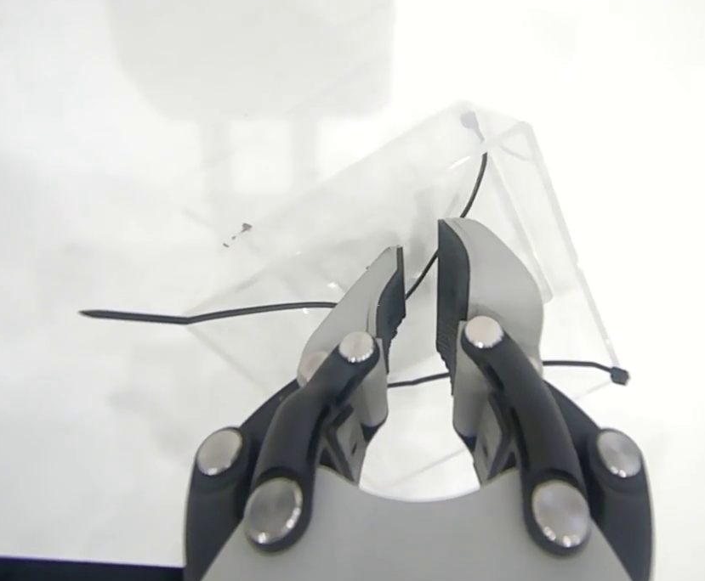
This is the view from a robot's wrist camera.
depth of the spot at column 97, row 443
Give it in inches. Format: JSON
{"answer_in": 7.5}

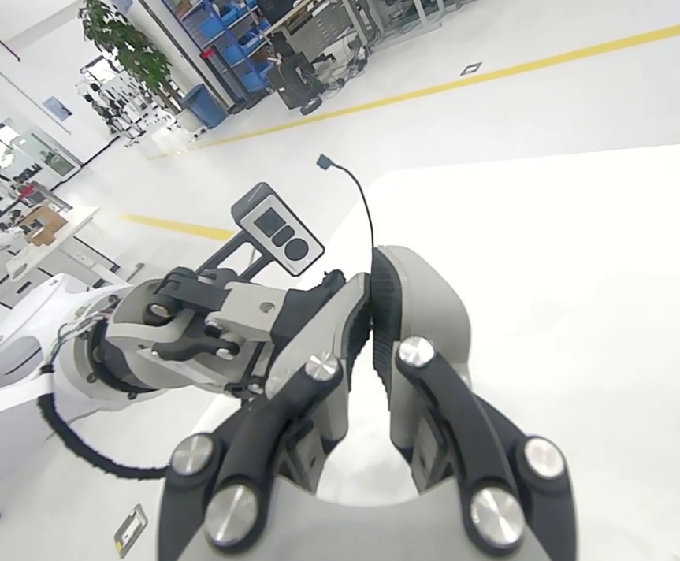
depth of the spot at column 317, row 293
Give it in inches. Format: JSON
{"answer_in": 6.2}

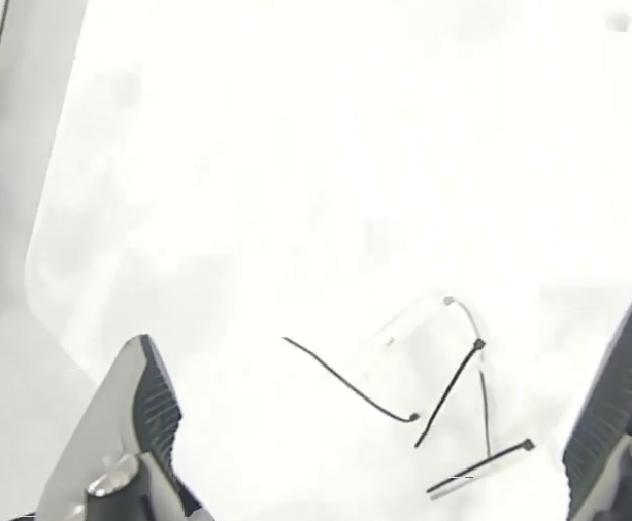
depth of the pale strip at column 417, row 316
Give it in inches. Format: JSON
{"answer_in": 10.7}

